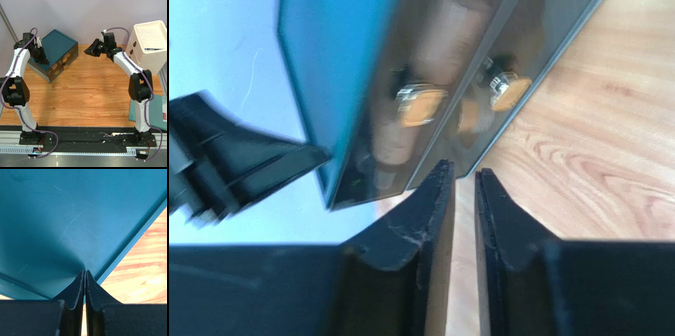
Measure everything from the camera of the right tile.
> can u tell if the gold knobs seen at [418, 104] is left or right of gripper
left
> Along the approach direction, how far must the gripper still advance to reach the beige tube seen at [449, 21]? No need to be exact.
13 cm
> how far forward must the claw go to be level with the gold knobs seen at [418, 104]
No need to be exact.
11 cm
